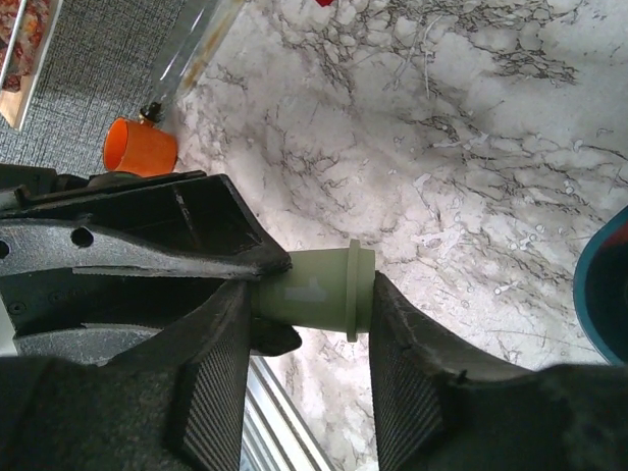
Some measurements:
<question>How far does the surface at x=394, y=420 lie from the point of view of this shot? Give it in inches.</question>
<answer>4.2 in</answer>
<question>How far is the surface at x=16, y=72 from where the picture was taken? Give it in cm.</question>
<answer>50.1 cm</answer>
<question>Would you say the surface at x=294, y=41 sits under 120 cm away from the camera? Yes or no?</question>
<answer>yes</answer>
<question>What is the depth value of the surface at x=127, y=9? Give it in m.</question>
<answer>0.628 m</answer>
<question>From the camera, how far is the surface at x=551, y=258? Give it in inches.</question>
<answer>11.0 in</answer>
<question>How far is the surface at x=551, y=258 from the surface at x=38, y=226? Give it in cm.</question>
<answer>30.1 cm</answer>
